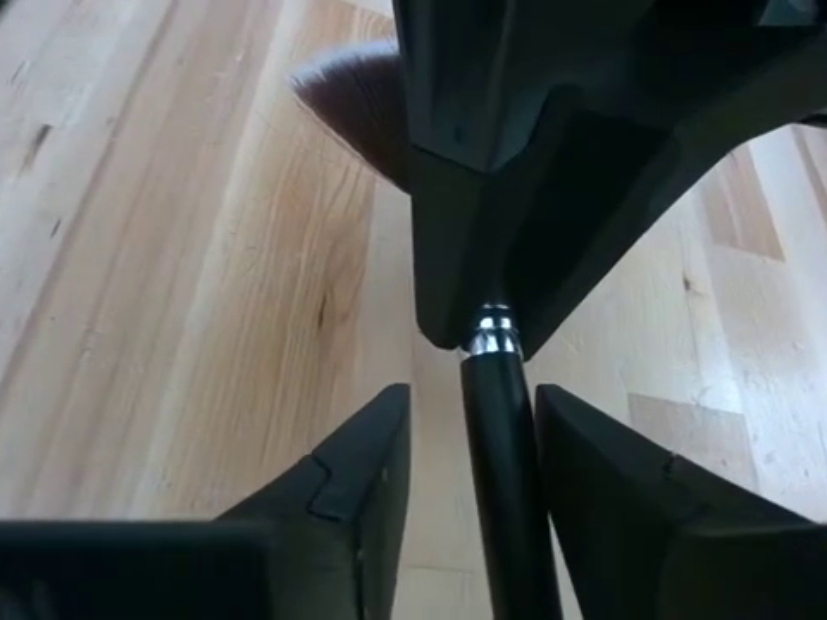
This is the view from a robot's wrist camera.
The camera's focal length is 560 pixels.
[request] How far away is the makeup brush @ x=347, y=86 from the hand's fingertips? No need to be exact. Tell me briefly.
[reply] That's about 7 cm.
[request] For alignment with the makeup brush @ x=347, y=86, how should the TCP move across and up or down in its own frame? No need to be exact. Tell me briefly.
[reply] Shift 2 cm to the left and 6 cm up.
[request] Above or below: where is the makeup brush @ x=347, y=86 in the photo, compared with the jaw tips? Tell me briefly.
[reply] In the photo, the makeup brush @ x=347, y=86 is above the jaw tips.
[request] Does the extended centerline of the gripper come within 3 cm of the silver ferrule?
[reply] Yes
